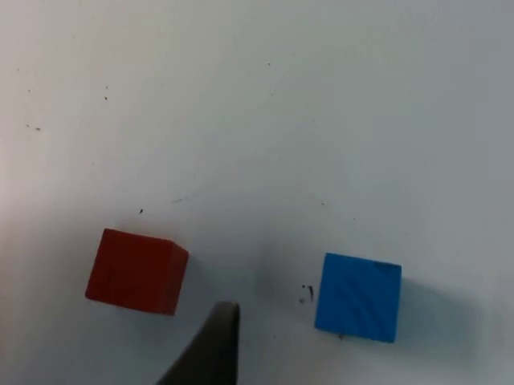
narrower than 14 cm, the red cube near column 137, row 272?
Options: Yes | No
Answer: Yes
Determine the distance from the red cube near column 137, row 272 to the desk near column 257, row 105.
Options: 17.3 cm | 9.9 cm
Answer: 17.3 cm
Which one's further back, the desk near column 257, row 105 or the red cube near column 137, row 272?
Options: the red cube | the desk
Answer: the desk
